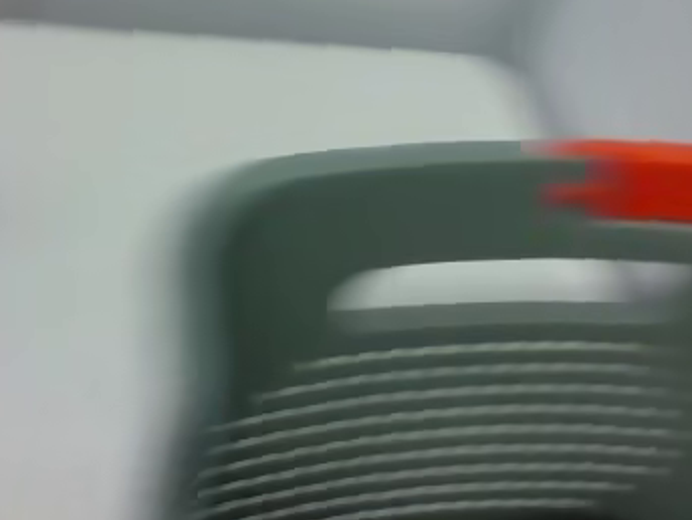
**Question:** I need to know which is nearer the camera, pixel (537, 343) or pixel (17, 238).
A. pixel (537, 343)
B. pixel (17, 238)
**Answer:** A

**Question:** Compute the depth of pixel (307, 510) in camera coordinates.
A. 12.0 centimetres
B. 22.3 centimetres
C. 41.7 centimetres
**Answer:** C

**Question:** Give me the range from the camera to pixel (319, 224).
A. 19.4 centimetres
B. 31.9 centimetres
**Answer:** B

**Question:** Pixel (134, 23) to pixel (408, 123), how far?
A. 122.5 centimetres
B. 65.2 centimetres
C. 18.5 centimetres
D. 34.7 centimetres
**Answer:** C

**Question:** How much distance lies between pixel (537, 343) and pixel (360, 109), point to point?
A. 248.9 centimetres
B. 31.0 centimetres
C. 62.1 centimetres
D. 124.3 centimetres
**Answer:** B

**Question:** Report the depth value at pixel (360, 109).
A. 14.9 centimetres
B. 66.5 centimetres
C. 31.4 centimetres
**Answer:** B

**Question:** Measure pixel (319, 224) to pixel (307, 510), straight line.
A. 24.6 centimetres
B. 13.6 centimetres
**Answer:** B

